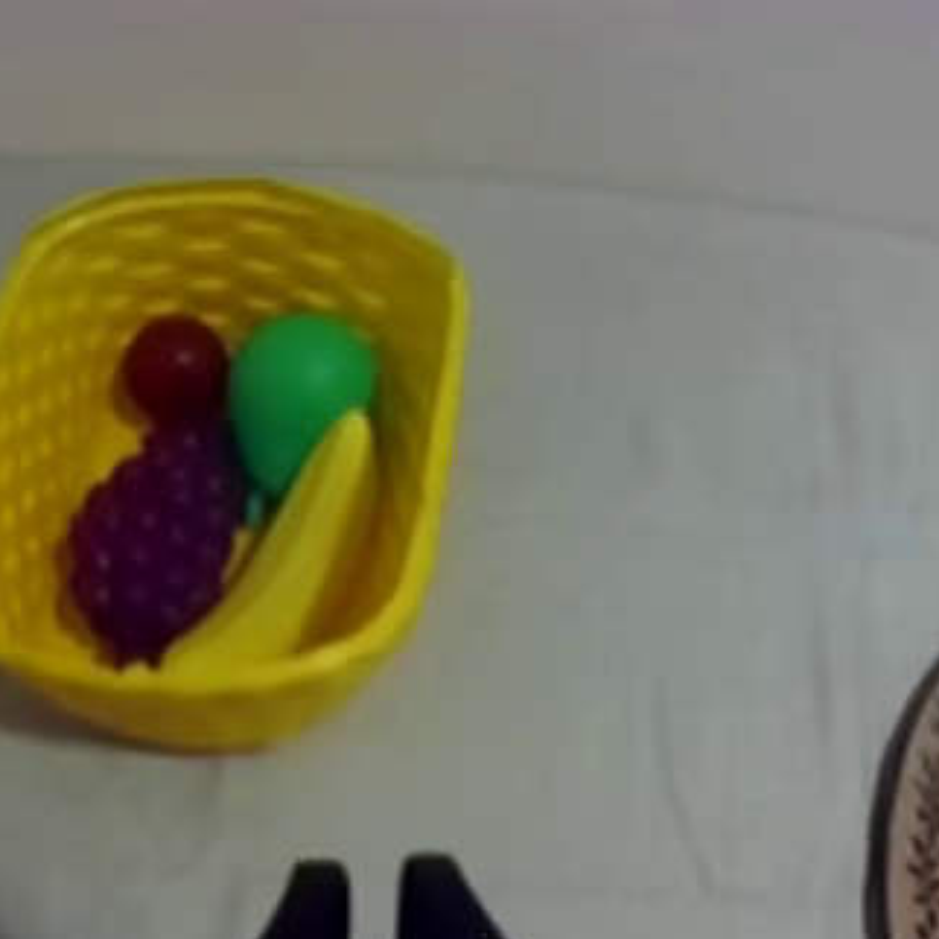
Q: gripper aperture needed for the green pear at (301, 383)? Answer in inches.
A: 2.8 inches.
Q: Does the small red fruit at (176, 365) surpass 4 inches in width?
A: Nope.
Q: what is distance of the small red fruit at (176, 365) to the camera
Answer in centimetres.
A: 48.4 centimetres.
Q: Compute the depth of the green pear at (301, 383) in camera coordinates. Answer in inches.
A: 18.1 inches.
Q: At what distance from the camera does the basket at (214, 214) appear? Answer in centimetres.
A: 46.6 centimetres.
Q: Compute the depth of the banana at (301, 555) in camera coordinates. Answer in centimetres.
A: 44.2 centimetres.
